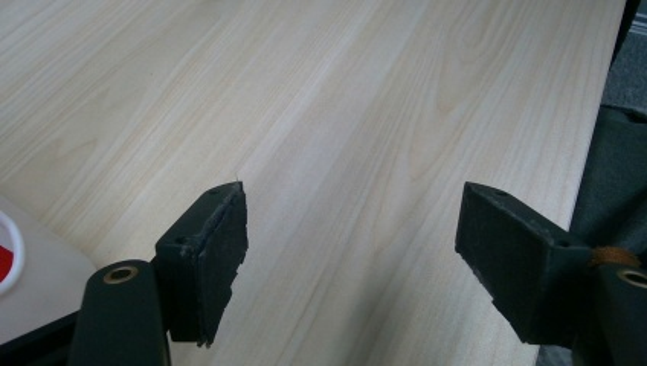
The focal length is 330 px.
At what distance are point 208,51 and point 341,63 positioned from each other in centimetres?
8.7

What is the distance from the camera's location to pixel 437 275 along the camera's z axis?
0.14 metres

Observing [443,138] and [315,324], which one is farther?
[443,138]

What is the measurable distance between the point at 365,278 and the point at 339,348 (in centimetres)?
3.0

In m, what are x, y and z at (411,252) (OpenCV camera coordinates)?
(0.038, 0.030, 0.145)

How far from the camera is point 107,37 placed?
22.7 cm

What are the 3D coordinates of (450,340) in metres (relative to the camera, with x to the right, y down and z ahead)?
(0.050, 0.062, 0.129)

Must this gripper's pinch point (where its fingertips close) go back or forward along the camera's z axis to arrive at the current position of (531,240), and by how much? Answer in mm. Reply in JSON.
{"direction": "back", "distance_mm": 43}

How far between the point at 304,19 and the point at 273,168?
111 millimetres

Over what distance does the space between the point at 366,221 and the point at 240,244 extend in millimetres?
75

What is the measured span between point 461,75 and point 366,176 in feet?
0.27

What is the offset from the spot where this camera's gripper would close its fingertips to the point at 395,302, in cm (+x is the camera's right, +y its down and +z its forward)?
(2.0, 4.2, 2.3)

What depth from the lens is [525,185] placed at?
15.3cm

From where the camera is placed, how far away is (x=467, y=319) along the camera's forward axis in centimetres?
13.2

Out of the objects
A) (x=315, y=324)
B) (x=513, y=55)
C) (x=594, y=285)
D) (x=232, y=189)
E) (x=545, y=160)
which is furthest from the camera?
(x=513, y=55)

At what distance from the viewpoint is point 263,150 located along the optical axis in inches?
6.90

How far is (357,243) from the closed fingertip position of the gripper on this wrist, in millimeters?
41

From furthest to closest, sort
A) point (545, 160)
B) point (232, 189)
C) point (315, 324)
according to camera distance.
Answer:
point (545, 160) > point (315, 324) > point (232, 189)

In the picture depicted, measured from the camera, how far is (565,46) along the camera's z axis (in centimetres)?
18.6

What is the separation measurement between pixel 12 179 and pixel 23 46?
4.43 inches

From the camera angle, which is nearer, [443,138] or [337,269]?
[337,269]

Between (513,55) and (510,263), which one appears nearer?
(510,263)

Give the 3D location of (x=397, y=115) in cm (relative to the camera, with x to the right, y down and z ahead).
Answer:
(3.9, -3.6, 17.7)

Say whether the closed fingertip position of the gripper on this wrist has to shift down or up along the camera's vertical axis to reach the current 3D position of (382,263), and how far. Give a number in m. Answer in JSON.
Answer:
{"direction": "down", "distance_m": 0.027}

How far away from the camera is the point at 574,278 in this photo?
0.217 ft

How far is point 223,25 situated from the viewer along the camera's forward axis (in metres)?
0.22

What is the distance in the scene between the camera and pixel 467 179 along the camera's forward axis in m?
0.16
